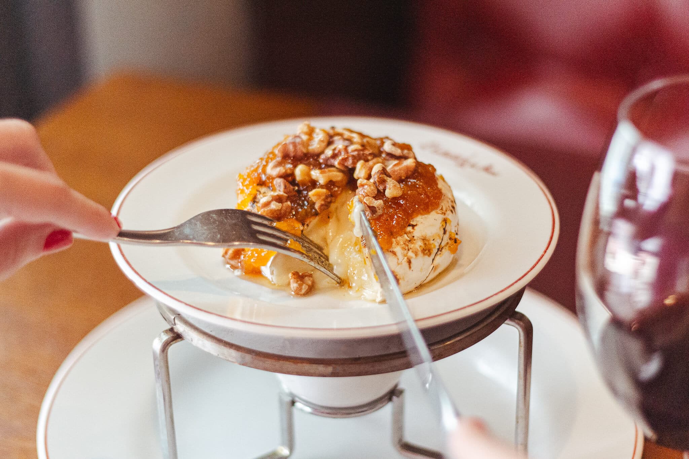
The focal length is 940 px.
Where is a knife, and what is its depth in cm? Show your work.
Position in the image: (410, 332)
Edges: (357, 202), (452, 429)
Size in the image = sqrt((452 - 357)^2 + (429 - 202)^2) = 246 px
Actual size: about 10.3 cm
Distance = focal length * actual size / size in the image = 940 * 10.3 / 246 = 39.4 cm
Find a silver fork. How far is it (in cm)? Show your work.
Position in the image: (233, 235)
Edges: (121, 231), (320, 247)
Size in the image = sqrt((320 - 121)^2 + (247 - 231)^2) = 200 px
Actual size: about 9.2 cm
Distance = focal length * actual size / size in the image = 940 * 9.2 / 200 = 43.2 cm
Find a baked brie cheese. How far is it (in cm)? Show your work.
Position in the image: (335, 201)
Edges: (238, 195), (457, 224)
Size in the image = sqrt((457 - 238)^2 + (224 - 195)^2) = 221 px
Actual size: about 10.9 cm
Distance = focal length * actual size / size in the image = 940 * 10.9 / 221 = 46.4 cm
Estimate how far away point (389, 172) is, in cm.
46.8
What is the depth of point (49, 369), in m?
0.528
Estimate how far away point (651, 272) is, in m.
0.341
